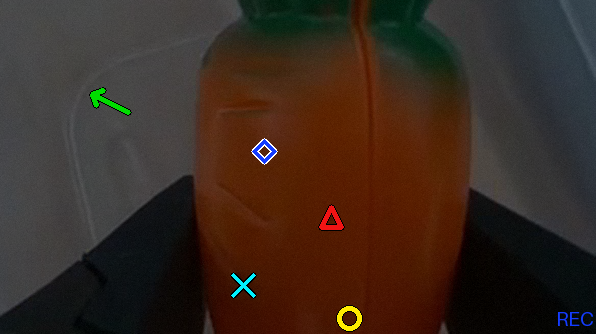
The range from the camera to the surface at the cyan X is 3.3 inches.
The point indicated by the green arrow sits 5.4 inches from the camera.
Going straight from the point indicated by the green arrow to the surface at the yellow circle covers 3.2 inches.
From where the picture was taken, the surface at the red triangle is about 3.1 inches away.
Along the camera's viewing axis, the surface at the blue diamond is 3.1 inches out.
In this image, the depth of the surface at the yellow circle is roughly 3.3 inches.
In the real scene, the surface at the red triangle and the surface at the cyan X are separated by 0.6 inches, point to point.
